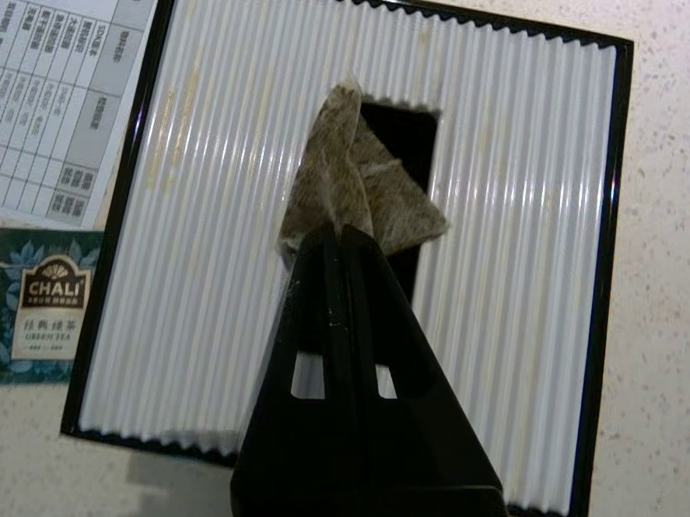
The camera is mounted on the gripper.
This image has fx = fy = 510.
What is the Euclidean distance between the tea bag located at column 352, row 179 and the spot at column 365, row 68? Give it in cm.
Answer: It's about 3.7 cm.
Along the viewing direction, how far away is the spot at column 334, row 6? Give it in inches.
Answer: About 5.8 in from the camera.
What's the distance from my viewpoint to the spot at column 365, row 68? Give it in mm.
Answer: 146 mm.
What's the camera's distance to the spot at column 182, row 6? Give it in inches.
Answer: It's roughly 5.6 in from the lens.
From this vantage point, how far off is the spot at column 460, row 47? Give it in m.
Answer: About 0.149 m from the camera.
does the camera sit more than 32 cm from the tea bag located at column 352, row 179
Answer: No
